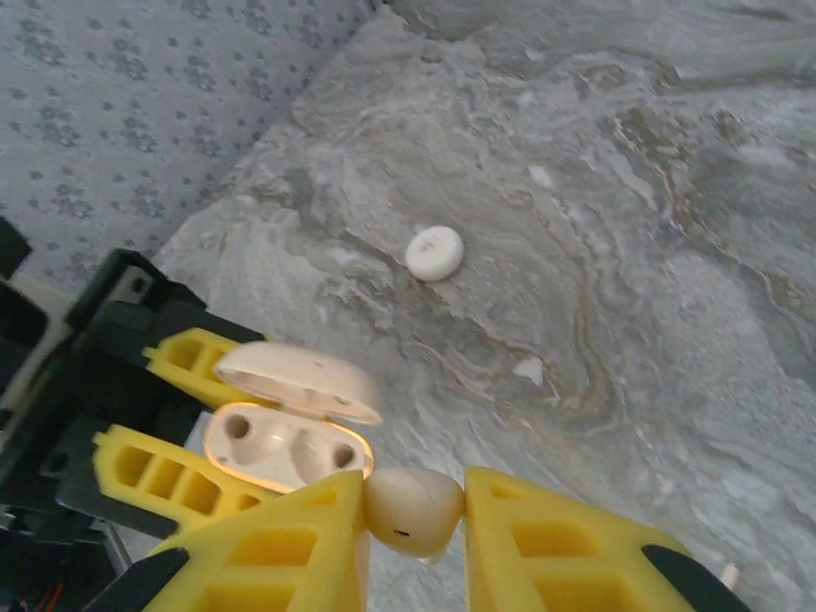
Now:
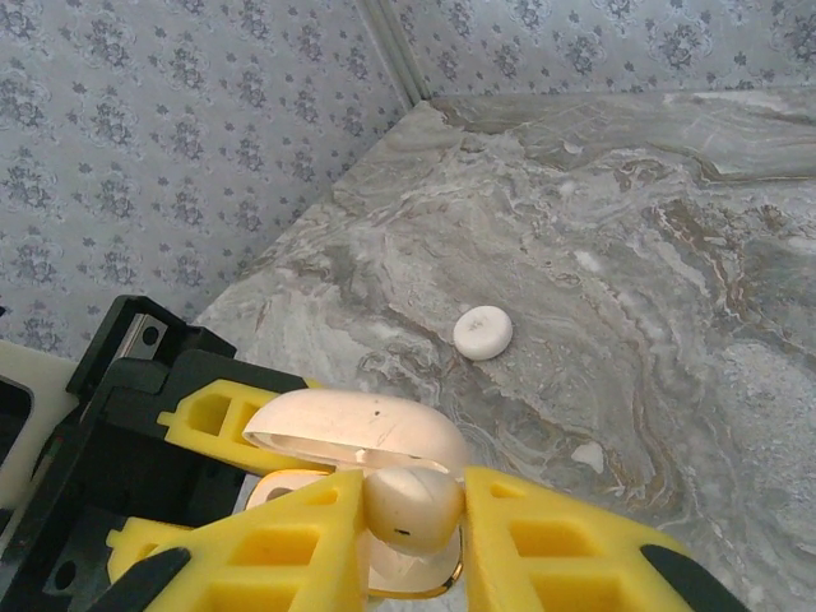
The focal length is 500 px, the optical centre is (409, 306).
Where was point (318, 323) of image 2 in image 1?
[278, 250]
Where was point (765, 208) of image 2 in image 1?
[720, 114]
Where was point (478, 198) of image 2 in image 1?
[437, 112]
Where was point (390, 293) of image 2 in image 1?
[348, 217]
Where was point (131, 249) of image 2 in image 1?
[84, 181]
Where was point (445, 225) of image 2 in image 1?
[403, 143]
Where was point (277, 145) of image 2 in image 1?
[228, 62]
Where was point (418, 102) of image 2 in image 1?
[379, 6]
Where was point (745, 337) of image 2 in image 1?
[685, 249]
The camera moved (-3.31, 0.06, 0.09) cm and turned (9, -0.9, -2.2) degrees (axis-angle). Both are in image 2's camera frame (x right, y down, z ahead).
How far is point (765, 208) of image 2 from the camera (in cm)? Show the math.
In image 1: (720, 114)
Lens distortion: small
Without the rotation = (720, 114) rotated by (-9, 0.9, 2.2) degrees = (722, 210)
Parallax in x = 722 − 765 = -43 px
Pixels from centre = 722 − 409 = 313 px
Depth = (focal length × move right − pixels from centre × move ahead) ÷ parallax = (500 × (-3.31) − 313 × 0.09) ÷ (-43) = (-1655 − 28.17) ÷ (-43) = -1683.17 ÷ (-43) = 39.1 cm
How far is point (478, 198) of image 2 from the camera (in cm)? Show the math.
In image 1: (437, 112)
Lens distortion: small
Without the rotation = (437, 112) rotated by (-9, 0.9, 2.2) degrees = (449, 199)
Parallax in x = 449 − 478 = -29 px
Pixels from centre = 449 − 409 = 40 px
Depth = (focal length × move right − pixels from centre × move ahead) ÷ parallax = (500 × (-3.31) − 40 × 0.09) ÷ (-29) = (-1655 − 3.6) ÷ (-29) = -1658.6 ÷ (-29) = 57.2 cm
